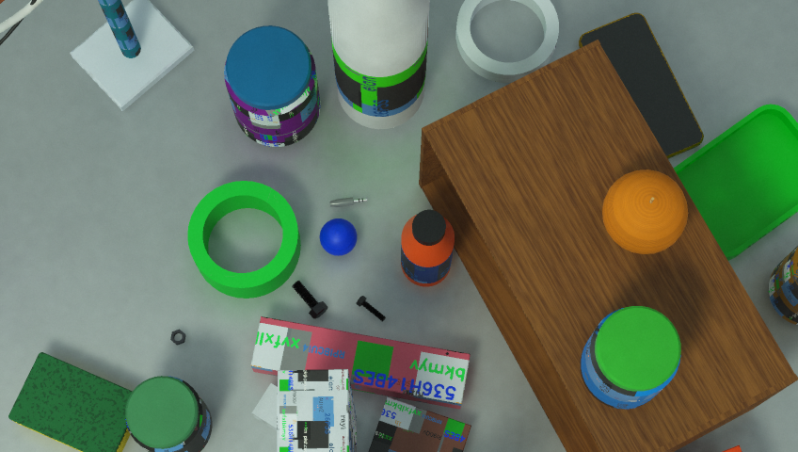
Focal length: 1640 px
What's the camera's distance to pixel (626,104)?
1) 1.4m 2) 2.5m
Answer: 1
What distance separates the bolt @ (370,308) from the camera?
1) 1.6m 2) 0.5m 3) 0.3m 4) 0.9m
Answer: 1
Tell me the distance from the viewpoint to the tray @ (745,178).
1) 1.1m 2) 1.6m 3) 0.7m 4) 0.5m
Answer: 2
